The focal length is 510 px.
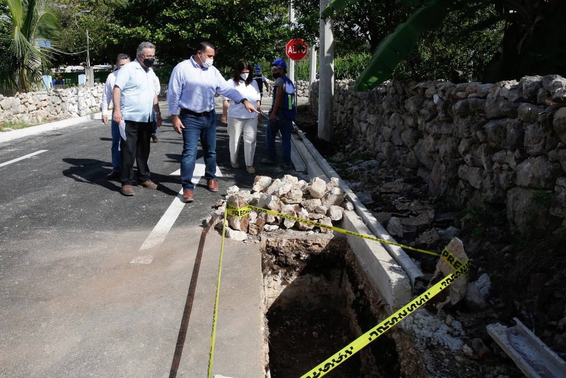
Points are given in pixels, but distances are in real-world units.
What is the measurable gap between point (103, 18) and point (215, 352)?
39959 mm

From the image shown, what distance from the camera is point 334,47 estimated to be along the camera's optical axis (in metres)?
13.5

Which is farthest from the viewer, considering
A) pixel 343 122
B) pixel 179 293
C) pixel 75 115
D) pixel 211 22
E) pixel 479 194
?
pixel 211 22

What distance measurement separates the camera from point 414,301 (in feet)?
12.1

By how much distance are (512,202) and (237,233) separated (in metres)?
2.74

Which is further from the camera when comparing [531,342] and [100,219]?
[100,219]

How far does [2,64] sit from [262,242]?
47.7ft

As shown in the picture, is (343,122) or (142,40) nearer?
(343,122)

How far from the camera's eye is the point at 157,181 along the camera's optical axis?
8.17 meters

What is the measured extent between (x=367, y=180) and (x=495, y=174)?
347 centimetres

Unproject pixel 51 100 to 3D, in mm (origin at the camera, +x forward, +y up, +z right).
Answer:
(17969, 3101, -8153)

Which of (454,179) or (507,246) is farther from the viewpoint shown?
(454,179)

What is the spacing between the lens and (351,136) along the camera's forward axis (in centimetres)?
1266

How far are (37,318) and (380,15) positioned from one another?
9.07 meters

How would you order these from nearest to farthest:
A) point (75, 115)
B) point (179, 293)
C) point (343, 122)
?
point (179, 293)
point (343, 122)
point (75, 115)

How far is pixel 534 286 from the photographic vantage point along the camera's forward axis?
3.88 meters

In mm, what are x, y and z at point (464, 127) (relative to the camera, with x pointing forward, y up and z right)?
(5867, 708, 2089)

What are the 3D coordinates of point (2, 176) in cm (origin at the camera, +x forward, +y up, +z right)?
(843, 20, -463)

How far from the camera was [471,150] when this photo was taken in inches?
227

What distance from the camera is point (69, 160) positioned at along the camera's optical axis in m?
9.82

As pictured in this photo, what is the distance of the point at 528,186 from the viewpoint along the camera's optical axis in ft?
14.6

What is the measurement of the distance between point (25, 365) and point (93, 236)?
2.53 metres

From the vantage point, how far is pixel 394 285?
13.7 ft
